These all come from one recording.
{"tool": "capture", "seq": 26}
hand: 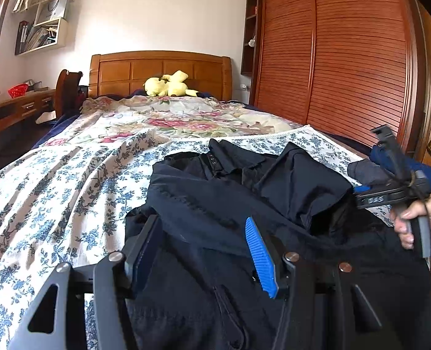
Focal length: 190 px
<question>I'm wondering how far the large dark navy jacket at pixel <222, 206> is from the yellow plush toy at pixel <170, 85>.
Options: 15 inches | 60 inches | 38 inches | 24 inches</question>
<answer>60 inches</answer>
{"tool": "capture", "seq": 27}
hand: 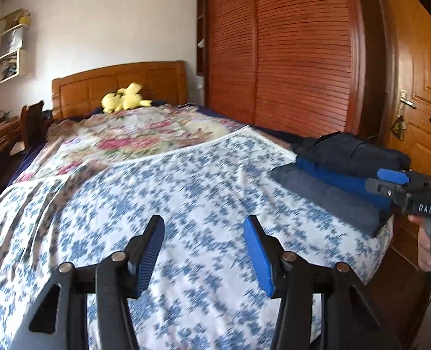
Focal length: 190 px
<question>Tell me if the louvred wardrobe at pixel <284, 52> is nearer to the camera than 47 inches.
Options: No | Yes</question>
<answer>Yes</answer>
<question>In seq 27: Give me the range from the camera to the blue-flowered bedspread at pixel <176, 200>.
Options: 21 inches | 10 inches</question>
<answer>21 inches</answer>
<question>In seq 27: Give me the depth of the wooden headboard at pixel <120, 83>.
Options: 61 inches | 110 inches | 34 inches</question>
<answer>61 inches</answer>
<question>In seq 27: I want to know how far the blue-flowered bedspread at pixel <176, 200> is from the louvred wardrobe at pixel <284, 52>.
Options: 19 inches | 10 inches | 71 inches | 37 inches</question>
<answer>37 inches</answer>
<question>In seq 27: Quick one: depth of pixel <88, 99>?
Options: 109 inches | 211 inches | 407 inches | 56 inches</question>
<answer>56 inches</answer>
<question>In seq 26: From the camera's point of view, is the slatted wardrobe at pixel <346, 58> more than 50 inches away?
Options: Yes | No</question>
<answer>No</answer>
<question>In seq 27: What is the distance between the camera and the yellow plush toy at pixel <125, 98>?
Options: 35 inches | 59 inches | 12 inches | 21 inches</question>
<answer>59 inches</answer>
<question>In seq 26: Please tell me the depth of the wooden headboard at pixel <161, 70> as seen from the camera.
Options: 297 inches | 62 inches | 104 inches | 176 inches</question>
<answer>62 inches</answer>
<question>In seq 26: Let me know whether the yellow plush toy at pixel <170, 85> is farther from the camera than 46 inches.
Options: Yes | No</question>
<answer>Yes</answer>
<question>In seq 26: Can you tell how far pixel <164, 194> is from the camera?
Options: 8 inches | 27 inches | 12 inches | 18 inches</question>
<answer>12 inches</answer>
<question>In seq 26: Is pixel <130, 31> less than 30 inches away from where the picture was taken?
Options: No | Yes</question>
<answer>No</answer>
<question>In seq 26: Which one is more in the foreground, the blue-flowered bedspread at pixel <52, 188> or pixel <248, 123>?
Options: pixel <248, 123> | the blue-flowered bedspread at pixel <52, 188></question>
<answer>the blue-flowered bedspread at pixel <52, 188></answer>
